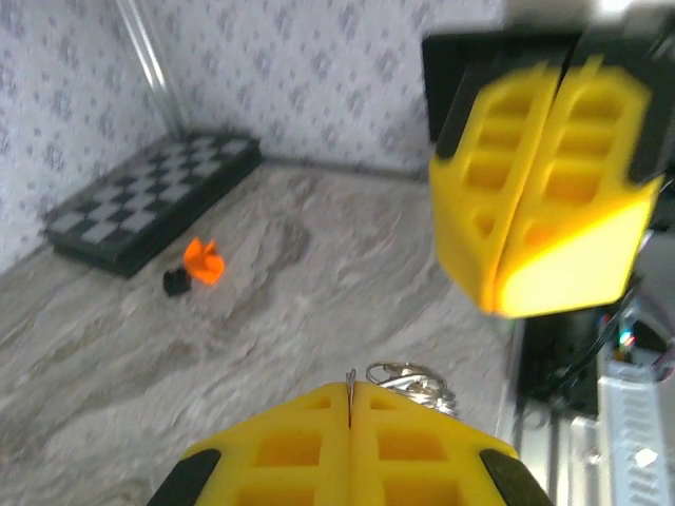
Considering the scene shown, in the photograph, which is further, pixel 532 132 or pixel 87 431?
pixel 87 431

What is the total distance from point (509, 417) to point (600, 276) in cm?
33.7

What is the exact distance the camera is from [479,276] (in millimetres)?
93

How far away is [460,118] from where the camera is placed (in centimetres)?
11.3

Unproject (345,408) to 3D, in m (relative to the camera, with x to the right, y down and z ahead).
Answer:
(0.001, 0.029, 0.077)

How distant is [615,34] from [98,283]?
0.65 metres

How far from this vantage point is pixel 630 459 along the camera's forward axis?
13.53 inches

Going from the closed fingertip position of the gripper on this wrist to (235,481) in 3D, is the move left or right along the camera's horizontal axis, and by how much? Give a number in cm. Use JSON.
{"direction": "left", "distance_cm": 1.6}

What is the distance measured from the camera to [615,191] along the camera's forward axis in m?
0.09

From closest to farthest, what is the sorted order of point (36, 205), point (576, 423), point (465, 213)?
point (465, 213), point (576, 423), point (36, 205)

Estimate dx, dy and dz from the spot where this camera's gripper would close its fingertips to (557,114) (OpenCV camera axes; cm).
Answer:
(5.2, -6.9, 0.8)

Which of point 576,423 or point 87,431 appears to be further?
point 87,431

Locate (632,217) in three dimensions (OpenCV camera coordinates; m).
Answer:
(0.061, -0.008, 0.086)

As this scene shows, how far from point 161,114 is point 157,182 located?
0.25m

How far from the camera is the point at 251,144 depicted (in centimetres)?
77.3

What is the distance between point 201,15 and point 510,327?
28.09 inches

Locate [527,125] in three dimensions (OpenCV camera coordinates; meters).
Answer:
(0.046, -0.032, 0.103)

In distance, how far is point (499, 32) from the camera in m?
0.13

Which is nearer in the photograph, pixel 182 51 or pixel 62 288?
pixel 62 288

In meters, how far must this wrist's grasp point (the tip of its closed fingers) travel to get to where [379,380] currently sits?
0.35

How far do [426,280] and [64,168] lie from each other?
2.100ft

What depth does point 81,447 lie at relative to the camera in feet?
1.33

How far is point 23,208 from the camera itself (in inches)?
25.90

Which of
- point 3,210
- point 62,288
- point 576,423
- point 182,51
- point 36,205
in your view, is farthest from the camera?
point 182,51

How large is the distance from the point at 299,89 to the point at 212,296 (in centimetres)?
41.7

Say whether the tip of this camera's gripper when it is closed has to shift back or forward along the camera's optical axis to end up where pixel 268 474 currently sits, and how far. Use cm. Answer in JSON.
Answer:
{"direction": "back", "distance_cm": 3.4}

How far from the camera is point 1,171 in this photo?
62.0 cm
